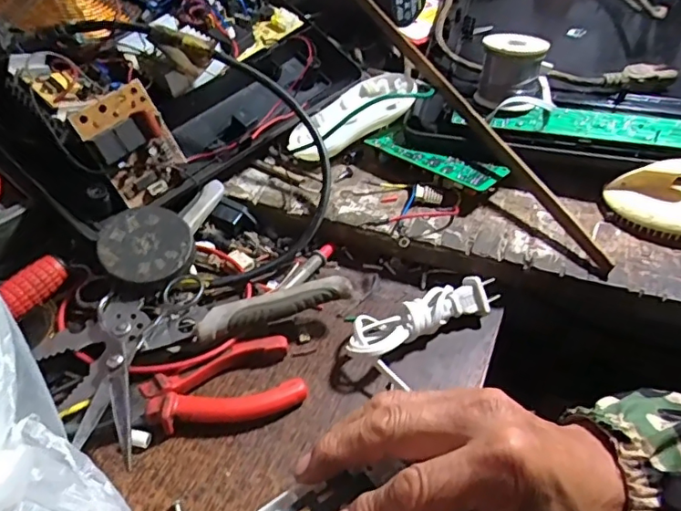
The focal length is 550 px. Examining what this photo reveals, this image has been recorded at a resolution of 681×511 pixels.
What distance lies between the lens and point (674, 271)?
14.75 inches

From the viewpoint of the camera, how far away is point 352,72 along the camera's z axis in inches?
20.66

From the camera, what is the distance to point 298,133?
48.5cm

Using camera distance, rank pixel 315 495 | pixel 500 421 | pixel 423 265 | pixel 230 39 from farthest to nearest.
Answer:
pixel 230 39 > pixel 423 265 > pixel 315 495 > pixel 500 421

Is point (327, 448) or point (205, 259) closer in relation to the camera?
point (327, 448)

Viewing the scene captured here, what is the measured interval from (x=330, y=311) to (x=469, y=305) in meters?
0.096

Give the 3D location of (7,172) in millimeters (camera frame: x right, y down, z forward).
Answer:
(-233, -58, 392)

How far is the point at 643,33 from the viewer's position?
72.1 cm

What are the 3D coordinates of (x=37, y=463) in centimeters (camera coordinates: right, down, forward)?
(-13.2, 9.1, 24.4)

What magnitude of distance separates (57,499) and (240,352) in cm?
12.3

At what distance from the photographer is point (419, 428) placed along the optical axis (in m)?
0.255

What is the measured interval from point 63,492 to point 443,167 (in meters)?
0.329

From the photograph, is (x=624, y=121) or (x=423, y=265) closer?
(x=423, y=265)

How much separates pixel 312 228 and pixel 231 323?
0.106 metres

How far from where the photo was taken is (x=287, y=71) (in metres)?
0.536

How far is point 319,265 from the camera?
410 mm

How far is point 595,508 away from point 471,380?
108mm

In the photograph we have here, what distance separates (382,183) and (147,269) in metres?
0.200

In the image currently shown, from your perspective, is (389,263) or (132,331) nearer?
(132,331)

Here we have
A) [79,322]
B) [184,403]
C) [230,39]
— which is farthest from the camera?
[230,39]

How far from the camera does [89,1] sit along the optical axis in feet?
1.550

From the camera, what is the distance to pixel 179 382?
0.322 metres

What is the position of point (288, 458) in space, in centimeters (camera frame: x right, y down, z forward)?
(-2.9, 11.2, 30.6)
